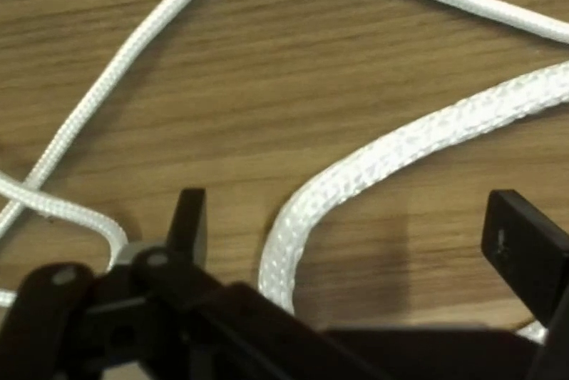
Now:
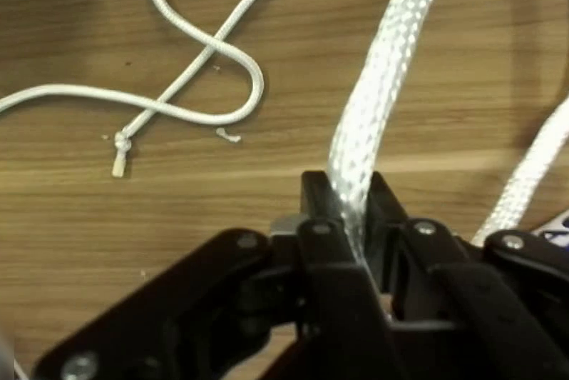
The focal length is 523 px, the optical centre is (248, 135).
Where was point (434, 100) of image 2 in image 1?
[399, 237]
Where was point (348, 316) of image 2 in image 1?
on the gripper
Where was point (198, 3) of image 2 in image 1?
out of view
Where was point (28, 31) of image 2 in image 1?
out of view
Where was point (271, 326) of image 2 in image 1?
on the gripper
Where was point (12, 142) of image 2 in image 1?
out of view
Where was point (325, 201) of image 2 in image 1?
on the gripper
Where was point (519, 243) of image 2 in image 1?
on the gripper
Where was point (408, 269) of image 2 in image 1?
on the gripper
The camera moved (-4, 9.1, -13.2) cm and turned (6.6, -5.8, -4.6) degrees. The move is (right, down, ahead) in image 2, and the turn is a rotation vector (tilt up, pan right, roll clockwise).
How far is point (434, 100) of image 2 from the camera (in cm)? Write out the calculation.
Same point in image 1: (399, 237)
Lens distortion: small
With the camera's turn undone = (399, 237) rotated by (-6.6, 5.8, 4.6) degrees = (452, 321)
Parallax in y = 321 − 100 = 221 px
Pixels from centre = 321 − 135 = 186 px
Depth = (focal length × move down − pixels from centre × move ahead) ÷ parallax = (523 × 9.1 − 186 × (-13.2)) ÷ 221 = (4759.3 − (-2455.2)) ÷ 221 = 7214.5 ÷ 221 = 32.6 cm
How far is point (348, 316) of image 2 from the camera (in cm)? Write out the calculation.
Same point in image 1: it moves with the camera, so can't triangulate
Estimated depth ≈ 8.9 cm
